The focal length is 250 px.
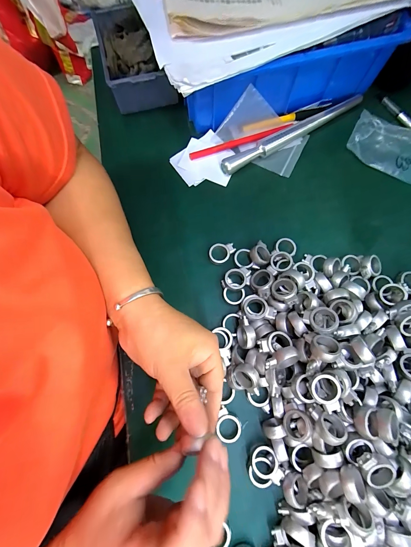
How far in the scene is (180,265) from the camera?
0.311 meters

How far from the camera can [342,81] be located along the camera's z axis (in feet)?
1.101

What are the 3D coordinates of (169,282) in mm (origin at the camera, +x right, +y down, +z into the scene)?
(-44, 12, 309)

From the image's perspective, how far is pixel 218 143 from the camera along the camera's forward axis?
357 mm

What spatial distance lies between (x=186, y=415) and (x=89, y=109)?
2037 millimetres

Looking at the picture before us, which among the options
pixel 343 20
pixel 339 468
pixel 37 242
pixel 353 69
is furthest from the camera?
pixel 353 69

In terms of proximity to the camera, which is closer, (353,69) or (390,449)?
(390,449)

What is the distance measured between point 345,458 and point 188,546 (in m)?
0.164

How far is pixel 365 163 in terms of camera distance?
34.7cm

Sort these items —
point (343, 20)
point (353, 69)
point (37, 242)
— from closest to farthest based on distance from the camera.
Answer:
point (37, 242) < point (343, 20) < point (353, 69)

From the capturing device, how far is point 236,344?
277 millimetres

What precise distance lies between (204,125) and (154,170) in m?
0.098

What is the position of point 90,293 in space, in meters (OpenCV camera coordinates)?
(-0.092, 0.016, 0.200)

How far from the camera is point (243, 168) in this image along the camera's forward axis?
13.76 inches

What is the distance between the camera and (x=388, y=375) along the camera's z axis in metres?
0.253

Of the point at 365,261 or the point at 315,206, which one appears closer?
the point at 365,261

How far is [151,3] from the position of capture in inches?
12.74

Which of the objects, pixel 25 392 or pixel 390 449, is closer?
pixel 25 392

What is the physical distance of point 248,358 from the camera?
26.1 centimetres

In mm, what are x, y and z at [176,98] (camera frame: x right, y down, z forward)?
(-43, -260, 370)

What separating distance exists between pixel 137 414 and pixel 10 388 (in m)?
0.154

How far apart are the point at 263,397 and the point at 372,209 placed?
0.279 metres

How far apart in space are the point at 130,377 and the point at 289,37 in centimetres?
42.8
